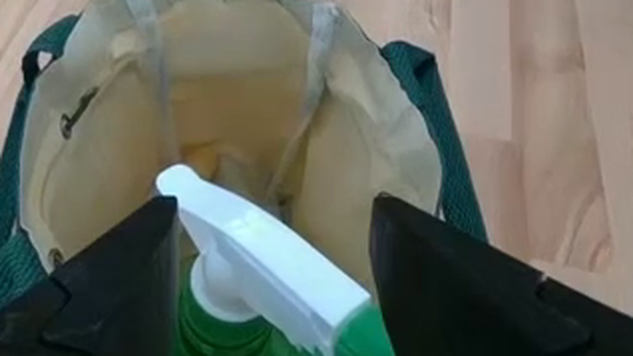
depth of the spot at (x=460, y=267) - 8.1 cm.
depth of the spot at (x=596, y=132) - 43.8 cm.
the spot at (x=482, y=201) depth - 39.3 cm.
